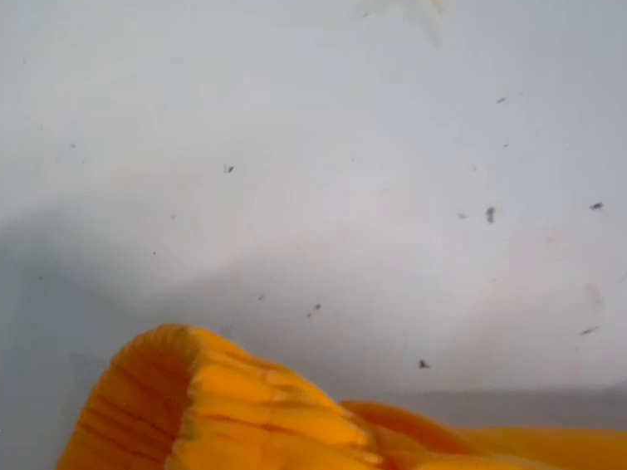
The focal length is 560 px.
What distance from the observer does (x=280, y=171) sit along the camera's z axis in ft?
0.545

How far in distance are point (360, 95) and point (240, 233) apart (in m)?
0.057

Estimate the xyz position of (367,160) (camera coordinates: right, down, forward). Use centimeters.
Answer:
(1.3, -1.8, 18.0)

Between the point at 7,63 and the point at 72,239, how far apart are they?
1.98 inches

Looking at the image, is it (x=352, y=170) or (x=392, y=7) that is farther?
(x=392, y=7)

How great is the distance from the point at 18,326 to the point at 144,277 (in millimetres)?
34

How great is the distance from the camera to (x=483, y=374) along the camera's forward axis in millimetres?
172

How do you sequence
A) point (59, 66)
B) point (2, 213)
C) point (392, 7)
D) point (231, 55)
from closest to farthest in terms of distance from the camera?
1. point (2, 213)
2. point (59, 66)
3. point (231, 55)
4. point (392, 7)

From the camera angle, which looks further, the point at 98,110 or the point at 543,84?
the point at 543,84

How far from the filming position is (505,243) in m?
0.190

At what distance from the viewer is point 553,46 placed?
224mm

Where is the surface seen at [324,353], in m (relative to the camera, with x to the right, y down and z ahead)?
(0.002, 0.029, 0.153)

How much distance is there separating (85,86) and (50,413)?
84mm

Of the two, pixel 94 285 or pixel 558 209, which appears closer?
pixel 94 285

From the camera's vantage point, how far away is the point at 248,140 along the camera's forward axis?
16.5 centimetres

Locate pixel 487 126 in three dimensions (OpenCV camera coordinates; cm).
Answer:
(4.6, -2.7, 20.2)

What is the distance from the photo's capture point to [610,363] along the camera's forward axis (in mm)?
192

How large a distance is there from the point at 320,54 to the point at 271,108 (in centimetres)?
2.4

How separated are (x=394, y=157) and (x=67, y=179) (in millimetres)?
94

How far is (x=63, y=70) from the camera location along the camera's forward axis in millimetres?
149

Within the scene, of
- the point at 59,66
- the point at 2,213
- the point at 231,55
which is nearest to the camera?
the point at 2,213

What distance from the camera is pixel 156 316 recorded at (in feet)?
0.445

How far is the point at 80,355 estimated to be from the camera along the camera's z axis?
124mm
